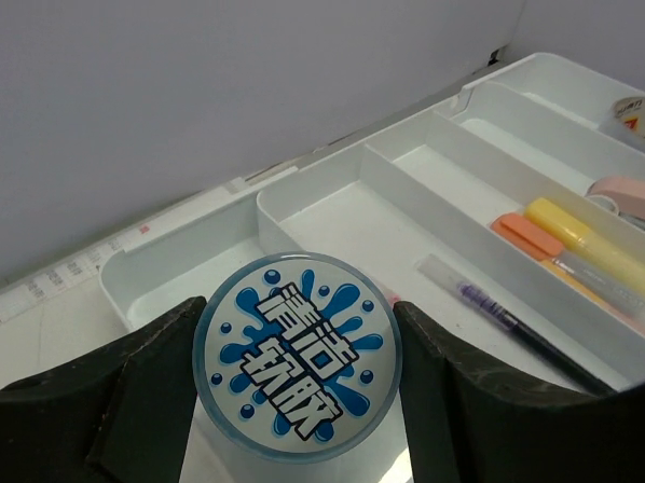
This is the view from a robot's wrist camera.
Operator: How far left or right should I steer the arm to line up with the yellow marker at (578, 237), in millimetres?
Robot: right: 178 mm
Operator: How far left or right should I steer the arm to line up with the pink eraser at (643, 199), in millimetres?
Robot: right: 223 mm
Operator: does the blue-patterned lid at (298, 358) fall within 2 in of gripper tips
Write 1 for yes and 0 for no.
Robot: 1
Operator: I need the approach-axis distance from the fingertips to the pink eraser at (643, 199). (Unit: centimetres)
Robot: about 12.9 cm
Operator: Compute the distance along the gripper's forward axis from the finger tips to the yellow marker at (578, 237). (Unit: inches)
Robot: about 4.2 in
